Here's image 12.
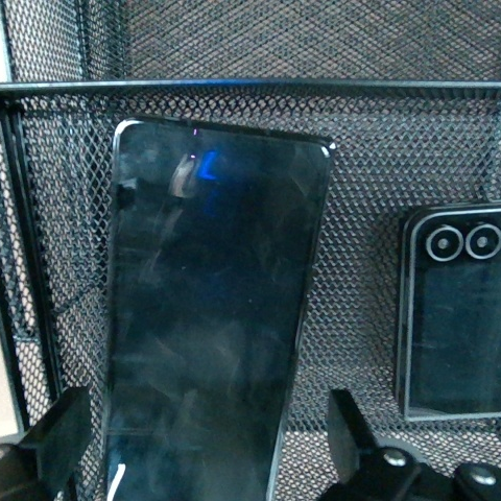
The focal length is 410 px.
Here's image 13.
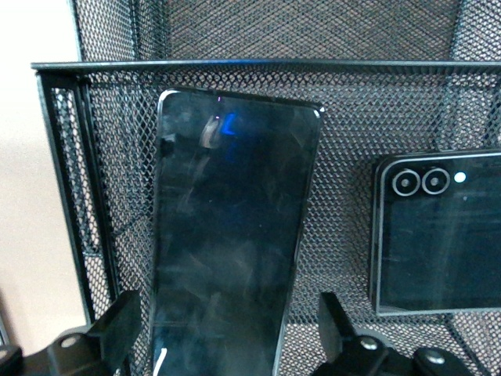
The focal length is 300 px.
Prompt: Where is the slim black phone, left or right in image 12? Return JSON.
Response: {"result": "right"}

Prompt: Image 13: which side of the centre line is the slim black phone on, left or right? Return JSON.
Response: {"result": "right"}

